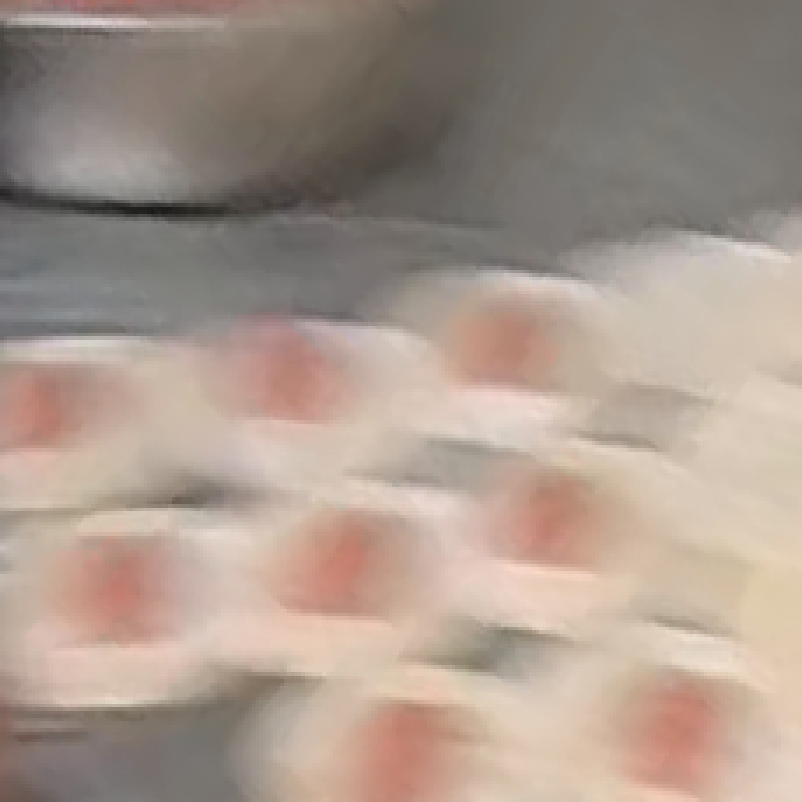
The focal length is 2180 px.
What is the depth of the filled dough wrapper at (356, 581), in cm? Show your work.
Opposite edges: (227, 581), (454, 581)
True size ~ 7.5 cm
Size in pixels = 454 - 227 = 227 px
Depth = focal length * true size / size in pixels = 2180 * 7.5 / 227 = 72.0 cm
